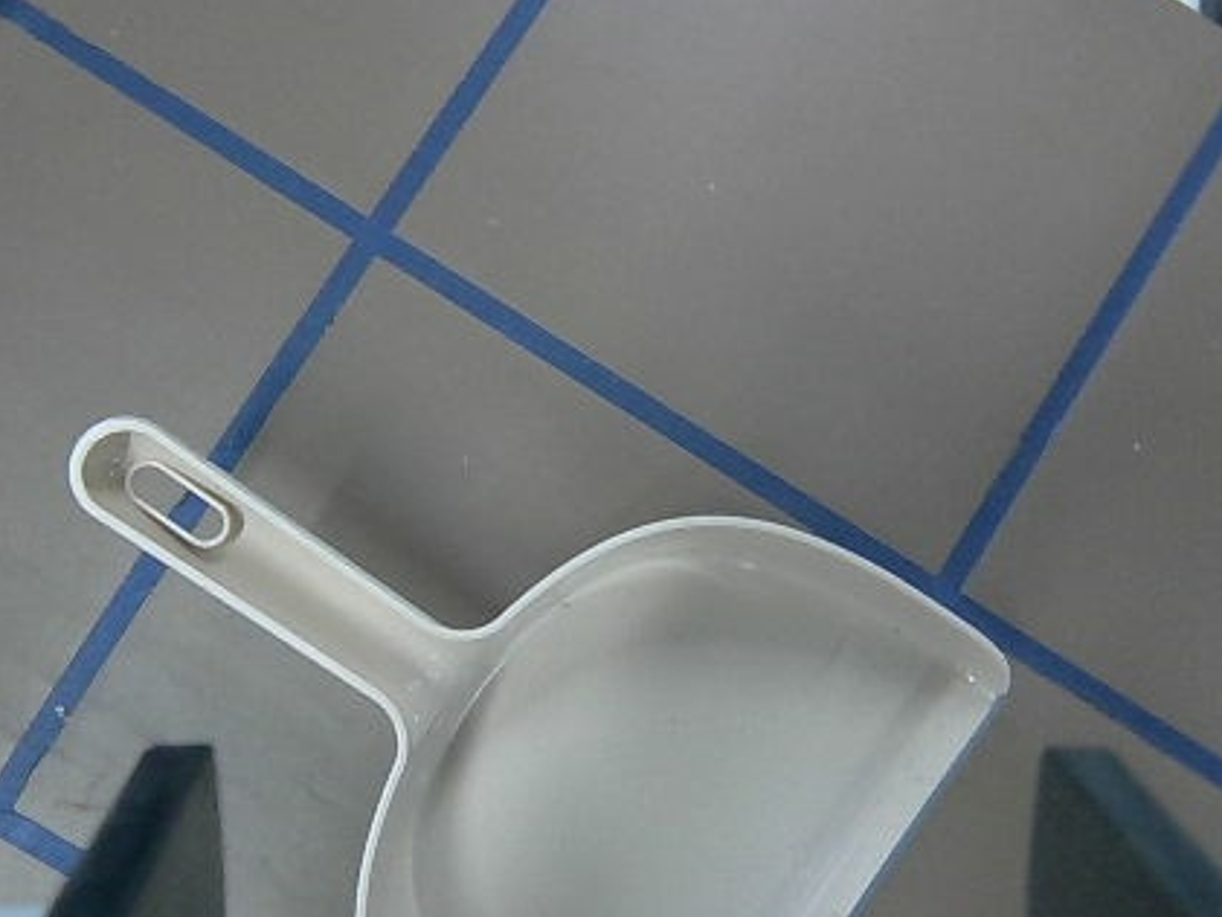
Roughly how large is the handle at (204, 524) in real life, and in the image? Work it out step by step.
Physical size ≈ 14.5 cm
Endpoints: (82, 436), (428, 686)
Apparent size = √((428 − 82)² + (686 − 436)²) = 427 px
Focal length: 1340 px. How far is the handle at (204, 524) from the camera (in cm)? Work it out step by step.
Distance = focal length × physical size / apparent size = 1340 × 14.5 / 427 = 45.5 cm
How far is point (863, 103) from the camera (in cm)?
50.5
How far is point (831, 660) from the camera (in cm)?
47.3
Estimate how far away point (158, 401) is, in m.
0.470
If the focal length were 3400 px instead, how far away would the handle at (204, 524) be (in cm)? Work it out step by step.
Distance = focal length × physical size / apparent size = 3400 × 14.5 / 427 = 115.5 cm
